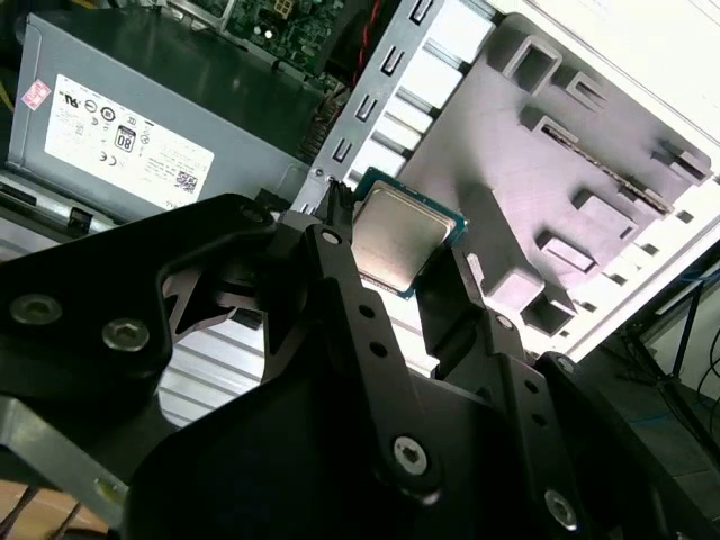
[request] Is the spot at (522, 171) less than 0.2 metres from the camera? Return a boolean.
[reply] False
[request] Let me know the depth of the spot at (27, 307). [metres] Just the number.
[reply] 0.064
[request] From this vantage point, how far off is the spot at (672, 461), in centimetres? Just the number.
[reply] 196.6
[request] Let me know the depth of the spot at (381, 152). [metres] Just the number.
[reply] 0.380
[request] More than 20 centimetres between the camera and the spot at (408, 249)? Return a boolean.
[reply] False
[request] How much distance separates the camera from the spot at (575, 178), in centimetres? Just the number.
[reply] 37.9
